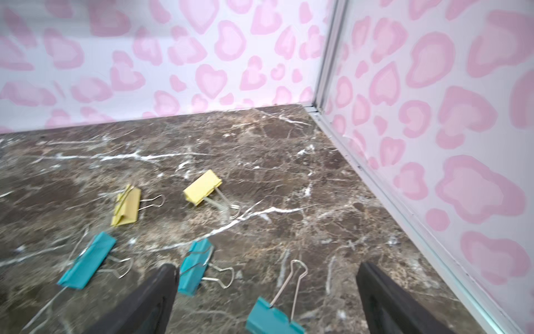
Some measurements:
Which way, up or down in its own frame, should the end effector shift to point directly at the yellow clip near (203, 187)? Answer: down
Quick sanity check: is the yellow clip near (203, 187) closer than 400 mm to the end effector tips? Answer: yes
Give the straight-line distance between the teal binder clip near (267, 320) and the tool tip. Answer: roughly 114 mm
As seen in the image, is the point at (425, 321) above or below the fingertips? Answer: below
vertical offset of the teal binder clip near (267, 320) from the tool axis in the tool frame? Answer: down by 109 mm
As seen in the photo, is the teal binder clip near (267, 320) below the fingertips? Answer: yes
